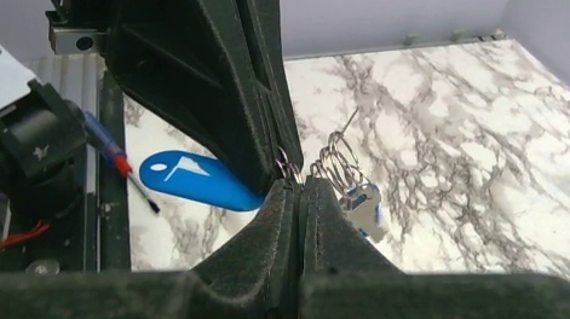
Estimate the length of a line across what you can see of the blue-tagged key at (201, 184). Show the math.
Real span ≈ 1.6 cm
Opposite edges: (197, 201), (208, 157)
Span in the image = sqrt((208 - 197)^2 + (201 - 157)^2) = 45 px
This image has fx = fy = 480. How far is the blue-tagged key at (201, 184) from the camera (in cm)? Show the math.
Distance from the camera = focal length * real span / span in the image = 480 * 1.6 / 45 = 17.1 cm
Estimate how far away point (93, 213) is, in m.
0.516
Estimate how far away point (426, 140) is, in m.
0.661
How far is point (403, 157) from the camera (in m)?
0.631
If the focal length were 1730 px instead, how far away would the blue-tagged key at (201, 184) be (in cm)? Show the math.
Distance from the camera = focal length * real span / span in the image = 1730 * 1.6 / 45 = 61.5 cm
